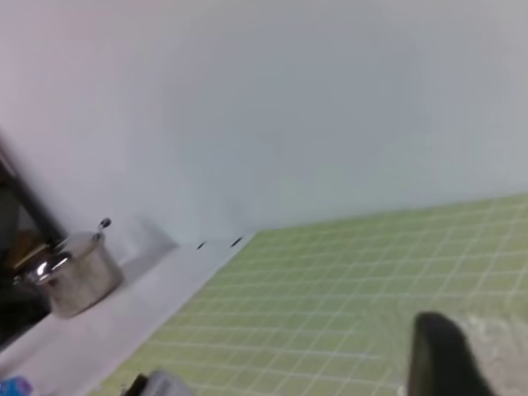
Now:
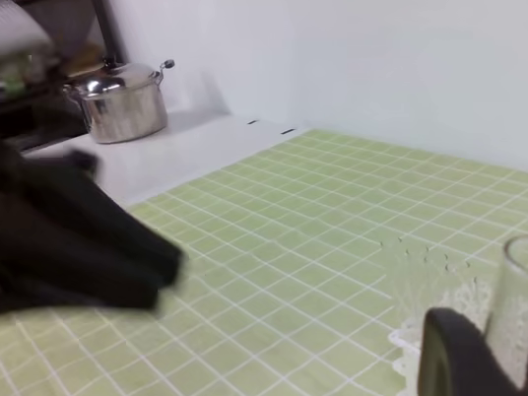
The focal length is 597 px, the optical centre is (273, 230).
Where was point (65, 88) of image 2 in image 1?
[15, 280]
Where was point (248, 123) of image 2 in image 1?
[197, 248]
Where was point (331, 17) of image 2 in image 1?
[237, 134]
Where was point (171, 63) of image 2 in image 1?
[108, 221]
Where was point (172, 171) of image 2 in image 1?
[145, 319]
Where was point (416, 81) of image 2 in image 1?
[330, 161]
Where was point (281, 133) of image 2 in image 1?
[231, 246]
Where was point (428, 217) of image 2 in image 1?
[388, 273]
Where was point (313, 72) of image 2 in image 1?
[239, 184]
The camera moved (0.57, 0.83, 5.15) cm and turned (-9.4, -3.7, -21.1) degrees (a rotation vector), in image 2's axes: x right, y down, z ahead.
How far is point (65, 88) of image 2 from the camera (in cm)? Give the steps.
Same point in image 1: (15, 280)
Lens distortion: small
Corrected for the turn = (15, 280) rotated by (9.4, 3.7, 21.1) degrees = (73, 96)
Disparity in x = 73 − 65 = 8 px, too small to triangulate
Depth by eye ≈ 147.3 cm
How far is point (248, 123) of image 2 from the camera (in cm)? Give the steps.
Same point in image 1: (197, 248)
Lens distortion: small
Corrected for the turn = (197, 248) rotated by (9.4, 3.7, 21.1) degrees = (251, 130)
Disparity in y = 130 − 123 = 7 px, too small to triangulate
Depth by eye ≈ 137.4 cm
